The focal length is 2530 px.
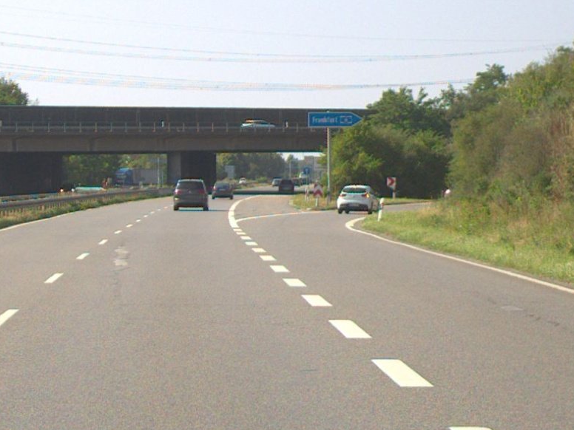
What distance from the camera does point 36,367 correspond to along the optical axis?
20.5 meters

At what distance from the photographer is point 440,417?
16.4 meters

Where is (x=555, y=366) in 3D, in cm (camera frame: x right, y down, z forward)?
(222, 124, 2107)

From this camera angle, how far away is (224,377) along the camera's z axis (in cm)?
1957

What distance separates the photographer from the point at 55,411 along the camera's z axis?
16.6 m

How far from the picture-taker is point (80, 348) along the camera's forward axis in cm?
2289

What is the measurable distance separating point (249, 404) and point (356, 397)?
40.8 inches

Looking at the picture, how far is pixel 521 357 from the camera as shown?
22101 mm

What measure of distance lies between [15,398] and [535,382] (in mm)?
4182

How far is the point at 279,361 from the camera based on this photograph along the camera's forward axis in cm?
2132

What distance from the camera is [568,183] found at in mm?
69620

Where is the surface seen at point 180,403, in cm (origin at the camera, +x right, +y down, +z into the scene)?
(-73, 129, 1735)

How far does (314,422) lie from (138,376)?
12.6 feet

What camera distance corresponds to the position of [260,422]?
15926 millimetres

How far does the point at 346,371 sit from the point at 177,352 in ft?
8.40

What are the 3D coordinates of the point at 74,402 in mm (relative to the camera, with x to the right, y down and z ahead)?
(-1447, 1269, 17203)
